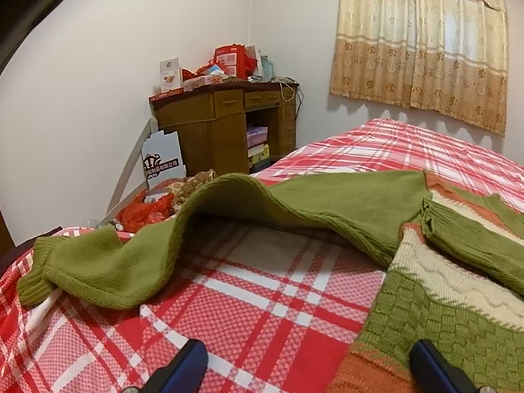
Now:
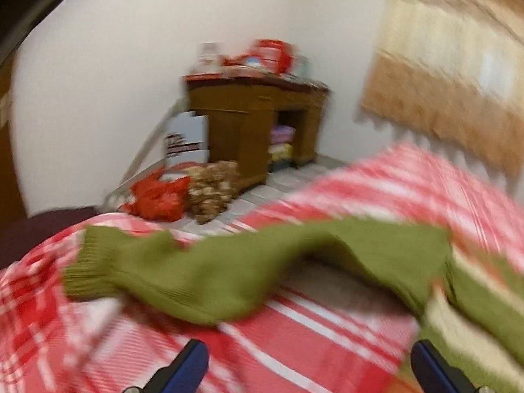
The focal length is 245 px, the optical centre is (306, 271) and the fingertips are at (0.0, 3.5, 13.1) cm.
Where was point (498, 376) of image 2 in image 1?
[512, 331]
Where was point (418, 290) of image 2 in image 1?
[383, 235]
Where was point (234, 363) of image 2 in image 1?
[144, 347]
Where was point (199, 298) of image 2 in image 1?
[124, 283]
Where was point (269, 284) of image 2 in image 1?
[178, 251]
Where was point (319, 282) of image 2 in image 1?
[252, 244]
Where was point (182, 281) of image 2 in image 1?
[108, 269]
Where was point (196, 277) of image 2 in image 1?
[123, 264]
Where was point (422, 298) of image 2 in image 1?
[388, 243]
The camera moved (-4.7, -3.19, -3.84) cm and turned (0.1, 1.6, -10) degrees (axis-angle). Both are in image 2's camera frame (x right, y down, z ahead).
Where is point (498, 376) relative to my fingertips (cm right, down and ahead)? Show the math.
In image 1: (512, 331)
Lens distortion: too large to triangulate
Depth by eye ≈ 15.0 cm
Right of the camera ≈ 16.8 cm
Down from the camera ≈ 9.3 cm
From the fingertips = (right, down, depth) − fingertips = (16.8, 9.3, 15.0) − (0.0, 3.5, 13.1) = (16.8, 5.8, 1.9) cm
Between the fingers? no
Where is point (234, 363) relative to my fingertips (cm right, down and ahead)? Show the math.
In image 1: (144, 347)
Lens distortion: too large to triangulate
Depth by eye ≈ 13.8 cm
Right of the camera ≈ -4.4 cm
Down from the camera ≈ 5.7 cm
From the fingertips = (right, down, depth) − fingertips = (-4.4, 5.7, 13.8) − (0.0, 3.5, 13.1) = (-4.4, 2.2, 0.7) cm
Between the fingers? no
